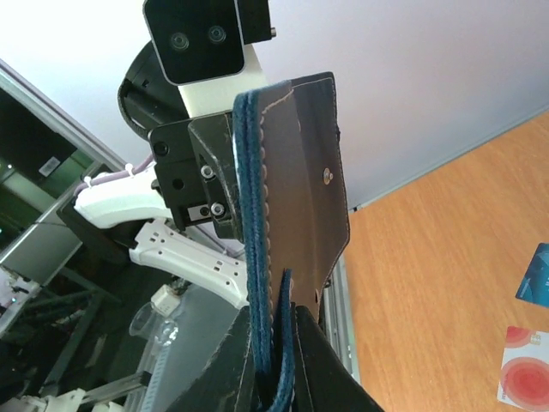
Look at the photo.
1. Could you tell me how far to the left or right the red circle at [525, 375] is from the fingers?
Right 269 millimetres.
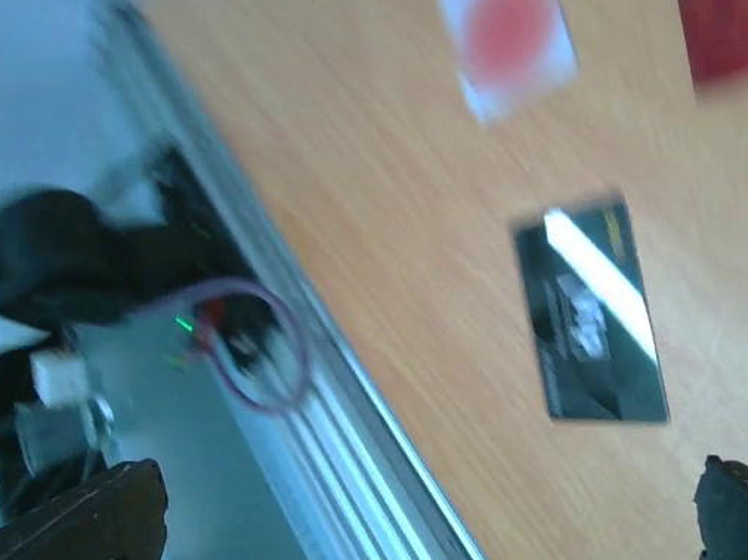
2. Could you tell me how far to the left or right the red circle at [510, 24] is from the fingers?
Right 31 millimetres.
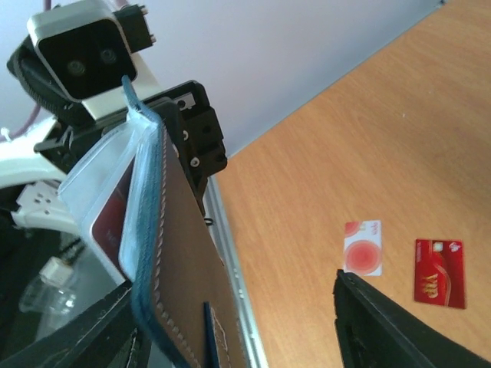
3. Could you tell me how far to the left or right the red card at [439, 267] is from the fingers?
Right 245 millimetres.
